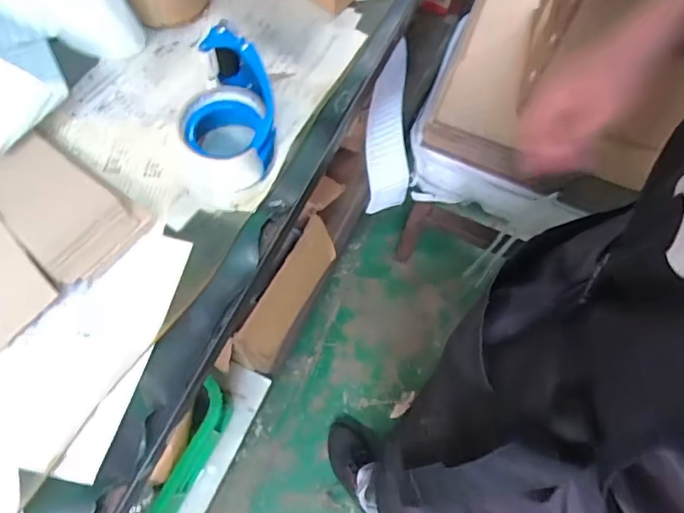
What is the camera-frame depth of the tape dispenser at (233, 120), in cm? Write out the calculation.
Edge pixels: (222, 22), (222, 197)
True size across the view ≈ 17.1 cm
Size in the image = 197 - 22 = 175 px
Focal length ≈ 520 px
Depth = focal length * true size / size in the image = 520 * 17.1 / 175 = 50.8 cm
